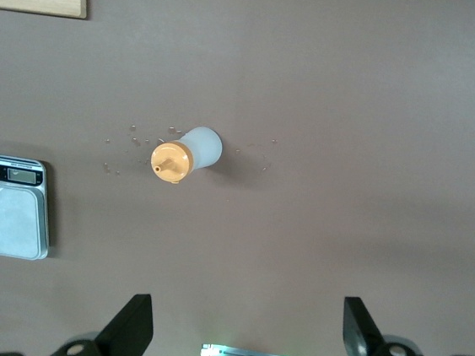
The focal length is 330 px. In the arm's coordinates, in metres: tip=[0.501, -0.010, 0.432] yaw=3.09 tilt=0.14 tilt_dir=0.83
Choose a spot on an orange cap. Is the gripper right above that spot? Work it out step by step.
Orange cap: pixel (171, 157)
Where the gripper would land: (285, 163)
Gap right in the picture ≈ -0.144 m
Gap up in the picture ≈ 0.035 m
Picture right, in the arm's axes = (cos(yaw), sin(yaw)) = (cos(3.09), sin(3.09)) = (-0.999, 0.052)
Picture up, in the arm's axes = (-sin(yaw), cos(yaw)) = (-0.052, -0.999)
Move = gap right × picture right + gap up × picture up = -0.144 × (-0.999, 0.052) + 0.035 × (-0.052, -0.999) = (0.142, -0.042) m
Target = tip + move = (0.501, -0.010) + (0.142, -0.042) = (0.643, -0.052) m
Length of the move = √(0.142² + (-0.042)²) = 0.148 m
Lined up (within 0.02 m)? 0.148 ≥ 0.02, so no
